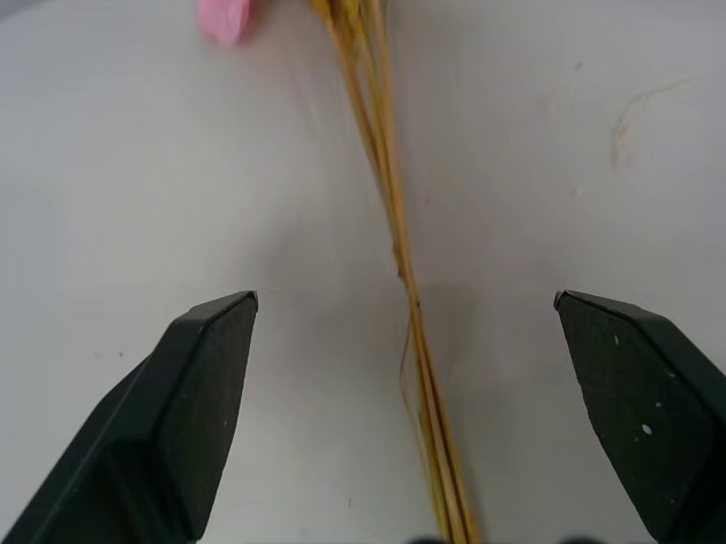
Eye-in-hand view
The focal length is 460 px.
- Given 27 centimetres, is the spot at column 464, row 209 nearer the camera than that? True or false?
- true
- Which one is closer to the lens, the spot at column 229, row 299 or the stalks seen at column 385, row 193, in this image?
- the spot at column 229, row 299
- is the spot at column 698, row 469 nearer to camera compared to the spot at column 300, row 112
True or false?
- true
